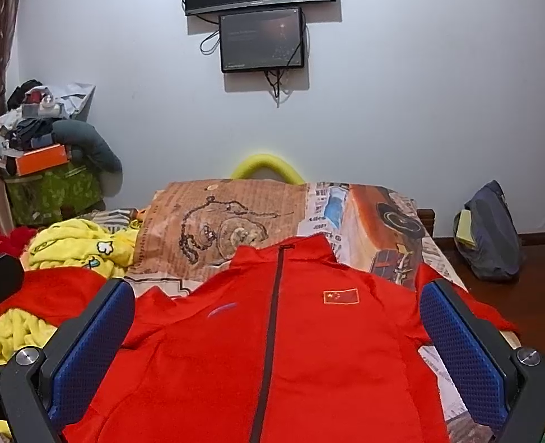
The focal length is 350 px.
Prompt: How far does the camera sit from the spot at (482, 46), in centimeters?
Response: The depth of the spot at (482, 46) is 127.2 cm.

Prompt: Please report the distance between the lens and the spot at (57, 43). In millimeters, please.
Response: Seen from the camera, the spot at (57, 43) lies at a depth of 1579 mm.

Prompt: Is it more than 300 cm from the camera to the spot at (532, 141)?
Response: Nope

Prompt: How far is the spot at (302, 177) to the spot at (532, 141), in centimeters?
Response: Measured point to point, the spot at (302, 177) and the spot at (532, 141) are 127.4 cm apart.

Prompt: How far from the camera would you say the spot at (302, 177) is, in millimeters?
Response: The distance from the camera to the spot at (302, 177) is 1693 mm.

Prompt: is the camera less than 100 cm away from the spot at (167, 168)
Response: Nope

